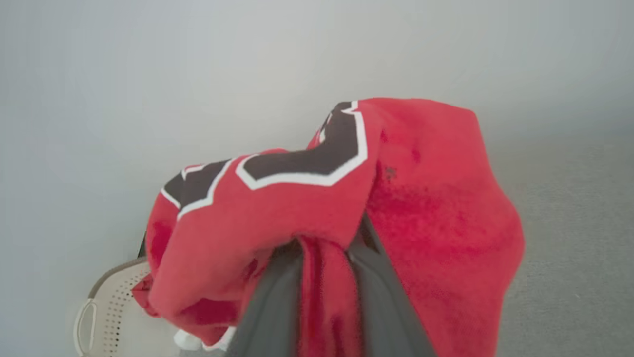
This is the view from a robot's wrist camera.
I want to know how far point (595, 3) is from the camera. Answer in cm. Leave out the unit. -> 34.8
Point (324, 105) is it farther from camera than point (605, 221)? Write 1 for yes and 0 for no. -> 1
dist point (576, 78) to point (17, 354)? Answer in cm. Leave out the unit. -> 105.3
